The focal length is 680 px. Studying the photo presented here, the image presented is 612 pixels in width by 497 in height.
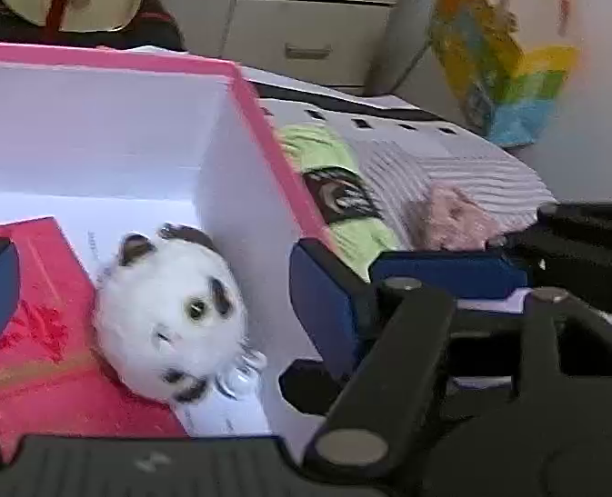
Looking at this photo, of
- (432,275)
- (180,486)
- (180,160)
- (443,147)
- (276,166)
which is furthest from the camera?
(443,147)

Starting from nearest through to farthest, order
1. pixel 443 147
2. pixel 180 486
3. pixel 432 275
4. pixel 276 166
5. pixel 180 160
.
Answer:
1. pixel 180 486
2. pixel 432 275
3. pixel 276 166
4. pixel 180 160
5. pixel 443 147

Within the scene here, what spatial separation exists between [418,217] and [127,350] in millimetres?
291

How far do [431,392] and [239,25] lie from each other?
45.43 inches

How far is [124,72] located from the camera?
352mm

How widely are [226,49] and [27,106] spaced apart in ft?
2.89

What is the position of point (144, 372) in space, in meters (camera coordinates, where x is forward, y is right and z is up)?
(0.294, -0.069, -0.057)

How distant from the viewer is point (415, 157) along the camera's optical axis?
1.968 ft

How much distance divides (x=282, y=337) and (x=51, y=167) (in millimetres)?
174

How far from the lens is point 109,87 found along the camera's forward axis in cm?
35.6

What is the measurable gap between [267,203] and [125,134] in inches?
4.05

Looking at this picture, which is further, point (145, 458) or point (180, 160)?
point (180, 160)

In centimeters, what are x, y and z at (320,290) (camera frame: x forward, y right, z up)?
(13.5, 0.3, -0.8)

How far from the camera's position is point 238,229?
37.8 cm

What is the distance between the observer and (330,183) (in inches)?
15.95

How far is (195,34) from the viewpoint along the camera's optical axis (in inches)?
44.20

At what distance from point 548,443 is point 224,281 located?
254 millimetres

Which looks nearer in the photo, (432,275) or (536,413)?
(536,413)

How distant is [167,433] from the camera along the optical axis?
31.9 centimetres

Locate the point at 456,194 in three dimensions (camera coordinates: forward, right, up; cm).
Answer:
(49.6, 11.2, 3.6)

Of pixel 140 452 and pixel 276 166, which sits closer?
pixel 140 452

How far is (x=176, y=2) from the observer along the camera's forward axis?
1.06 meters

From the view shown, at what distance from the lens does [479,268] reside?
23.3 cm
